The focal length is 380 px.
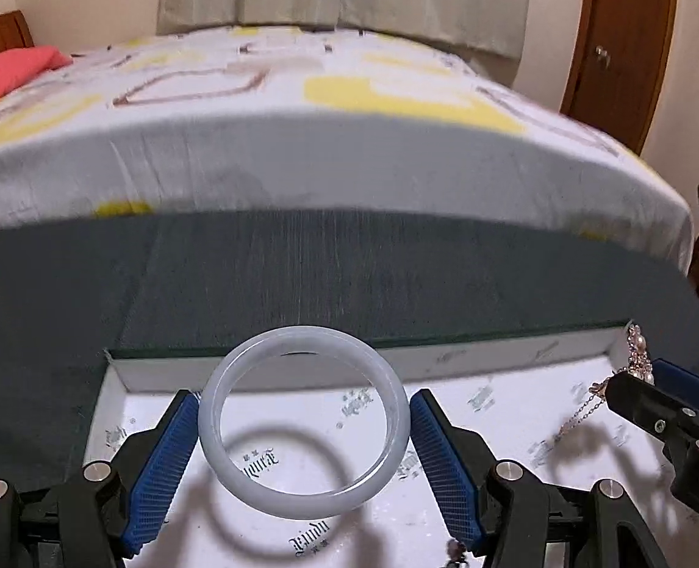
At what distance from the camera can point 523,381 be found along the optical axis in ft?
0.688

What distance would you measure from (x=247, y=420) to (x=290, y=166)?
0.256 m

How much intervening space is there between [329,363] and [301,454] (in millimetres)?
46

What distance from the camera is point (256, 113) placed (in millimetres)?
334

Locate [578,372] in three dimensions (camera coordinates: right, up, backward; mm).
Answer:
(159, -57, -218)

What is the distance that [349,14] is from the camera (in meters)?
1.334

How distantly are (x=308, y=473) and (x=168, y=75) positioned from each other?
2.171ft

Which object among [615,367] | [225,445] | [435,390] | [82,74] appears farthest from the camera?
[82,74]

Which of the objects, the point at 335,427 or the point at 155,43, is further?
the point at 155,43

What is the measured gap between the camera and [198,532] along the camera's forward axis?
127mm

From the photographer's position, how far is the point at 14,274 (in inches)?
9.64

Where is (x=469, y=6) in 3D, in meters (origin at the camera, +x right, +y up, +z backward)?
(0.578, 1.242, -1.289)

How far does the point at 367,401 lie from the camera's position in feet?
0.623

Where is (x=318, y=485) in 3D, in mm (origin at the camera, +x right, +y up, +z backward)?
(-12, -91, -153)

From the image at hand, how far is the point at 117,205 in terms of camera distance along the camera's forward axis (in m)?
0.339

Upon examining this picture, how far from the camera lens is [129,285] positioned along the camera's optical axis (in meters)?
0.252

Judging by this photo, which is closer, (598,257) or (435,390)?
(435,390)

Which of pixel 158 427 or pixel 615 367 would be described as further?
pixel 615 367

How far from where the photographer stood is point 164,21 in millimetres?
1238

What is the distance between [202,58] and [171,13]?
99.9 cm

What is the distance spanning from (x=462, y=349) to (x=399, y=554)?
0.109 m

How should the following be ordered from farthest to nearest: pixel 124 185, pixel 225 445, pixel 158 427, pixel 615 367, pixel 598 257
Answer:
pixel 598 257 → pixel 124 185 → pixel 615 367 → pixel 225 445 → pixel 158 427

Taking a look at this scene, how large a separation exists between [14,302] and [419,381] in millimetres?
313
